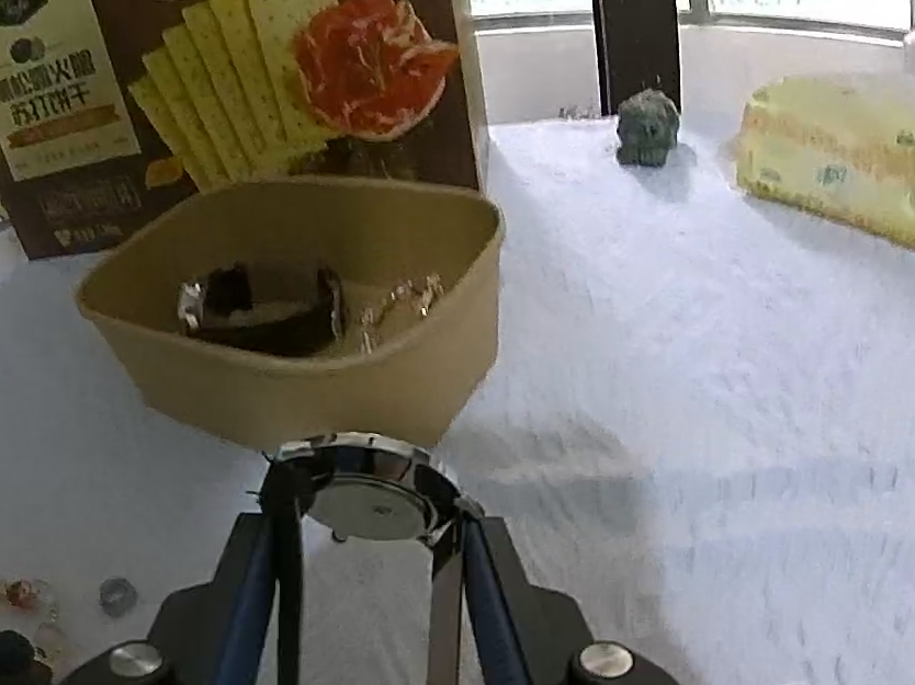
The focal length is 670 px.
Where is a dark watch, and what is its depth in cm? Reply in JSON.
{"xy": [272, 327], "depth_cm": 26.0}
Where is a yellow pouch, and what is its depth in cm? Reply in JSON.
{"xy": [838, 148], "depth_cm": 26.6}
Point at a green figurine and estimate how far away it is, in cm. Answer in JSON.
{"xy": [650, 114], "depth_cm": 35.5}
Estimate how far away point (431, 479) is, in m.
0.119
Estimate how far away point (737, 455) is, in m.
0.194
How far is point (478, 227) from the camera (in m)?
0.254
